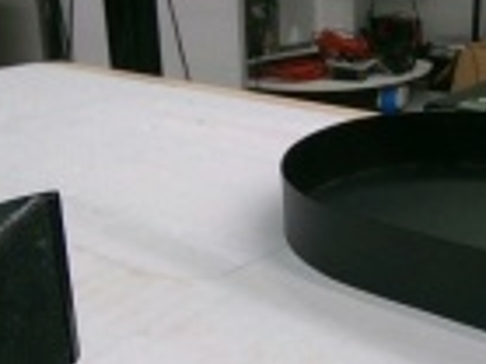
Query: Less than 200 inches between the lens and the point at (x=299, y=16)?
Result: Yes
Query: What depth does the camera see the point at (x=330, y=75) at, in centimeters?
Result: It's roughly 320.1 centimeters from the lens.
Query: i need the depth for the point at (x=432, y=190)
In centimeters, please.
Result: Looks like 36.8 centimeters.
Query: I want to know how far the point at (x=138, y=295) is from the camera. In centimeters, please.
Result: 28.8 centimeters.
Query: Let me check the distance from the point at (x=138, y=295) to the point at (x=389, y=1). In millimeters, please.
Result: 3705 millimeters
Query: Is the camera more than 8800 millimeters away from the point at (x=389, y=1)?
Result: No
